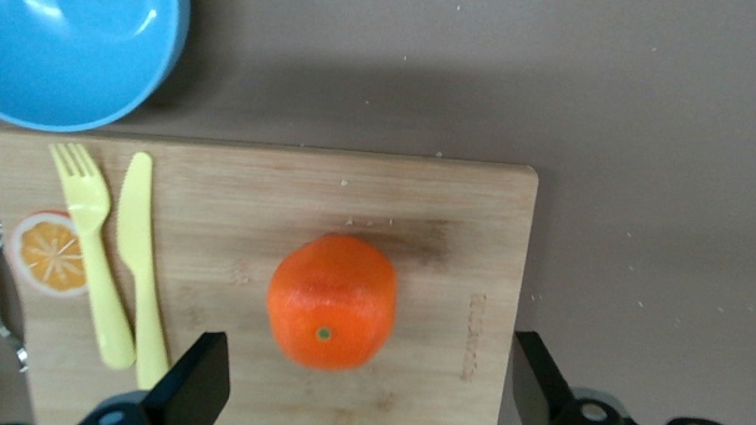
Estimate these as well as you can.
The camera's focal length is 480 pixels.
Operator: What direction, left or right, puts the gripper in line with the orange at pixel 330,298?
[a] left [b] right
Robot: [a]
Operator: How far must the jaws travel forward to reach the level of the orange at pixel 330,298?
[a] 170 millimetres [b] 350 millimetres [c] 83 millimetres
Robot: [c]
